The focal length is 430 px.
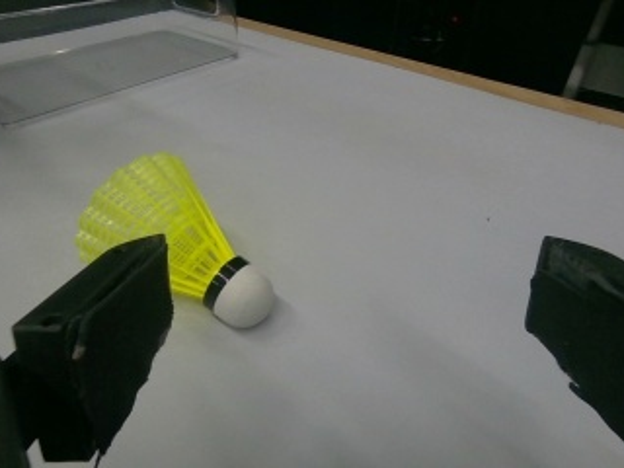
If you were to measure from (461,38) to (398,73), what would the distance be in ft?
3.700

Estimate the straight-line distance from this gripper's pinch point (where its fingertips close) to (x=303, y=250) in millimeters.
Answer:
113

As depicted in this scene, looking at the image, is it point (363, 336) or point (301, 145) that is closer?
point (363, 336)

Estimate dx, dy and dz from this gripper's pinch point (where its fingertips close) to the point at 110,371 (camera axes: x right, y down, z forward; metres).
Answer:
(-0.039, 0.015, -0.046)

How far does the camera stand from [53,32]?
0.318 m

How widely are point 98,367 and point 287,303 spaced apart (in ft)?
0.445

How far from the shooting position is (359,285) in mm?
206

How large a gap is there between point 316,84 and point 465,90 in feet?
0.464

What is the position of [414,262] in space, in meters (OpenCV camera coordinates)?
(0.053, 0.015, 0.220)

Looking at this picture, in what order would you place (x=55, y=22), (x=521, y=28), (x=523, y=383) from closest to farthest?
(x=523, y=383), (x=55, y=22), (x=521, y=28)

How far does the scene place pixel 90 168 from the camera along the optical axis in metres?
0.282

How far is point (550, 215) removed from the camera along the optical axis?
0.255 meters

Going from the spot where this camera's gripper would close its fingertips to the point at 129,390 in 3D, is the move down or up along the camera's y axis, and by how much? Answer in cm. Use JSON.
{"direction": "down", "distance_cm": 2.1}

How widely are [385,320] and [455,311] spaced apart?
0.034m

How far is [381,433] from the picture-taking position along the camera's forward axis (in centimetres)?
15.0

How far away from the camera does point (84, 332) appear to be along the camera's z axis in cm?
6.1

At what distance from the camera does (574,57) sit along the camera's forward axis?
1.349m

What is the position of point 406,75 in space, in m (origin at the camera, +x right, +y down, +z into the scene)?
(0.097, -0.163, 0.436)

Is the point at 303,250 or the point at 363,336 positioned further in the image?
the point at 303,250

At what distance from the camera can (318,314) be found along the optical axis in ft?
0.630

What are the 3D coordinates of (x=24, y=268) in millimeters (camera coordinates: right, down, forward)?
(-145, 17, 209)

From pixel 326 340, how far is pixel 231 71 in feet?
1.119

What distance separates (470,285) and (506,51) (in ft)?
4.685

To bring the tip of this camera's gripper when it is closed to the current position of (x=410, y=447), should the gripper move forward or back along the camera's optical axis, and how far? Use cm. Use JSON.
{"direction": "forward", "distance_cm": 3.4}

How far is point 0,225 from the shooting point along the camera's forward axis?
0.770ft

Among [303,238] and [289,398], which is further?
[303,238]

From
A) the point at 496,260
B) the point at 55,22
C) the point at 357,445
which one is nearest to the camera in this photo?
the point at 357,445
